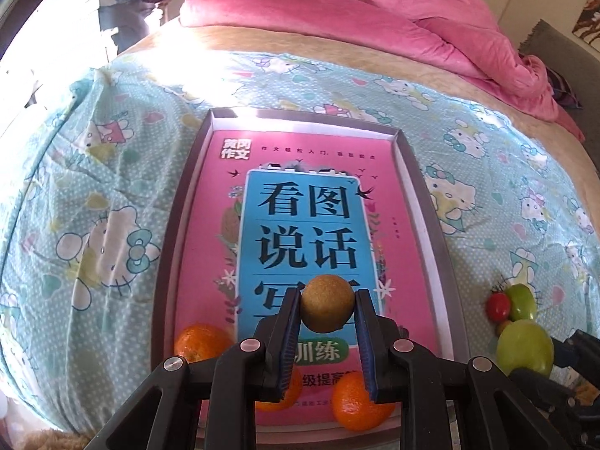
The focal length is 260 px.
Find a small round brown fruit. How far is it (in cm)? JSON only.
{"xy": [327, 304], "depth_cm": 10.7}
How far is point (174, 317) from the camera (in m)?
0.157
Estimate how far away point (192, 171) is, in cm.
20.9
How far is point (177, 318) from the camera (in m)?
0.158
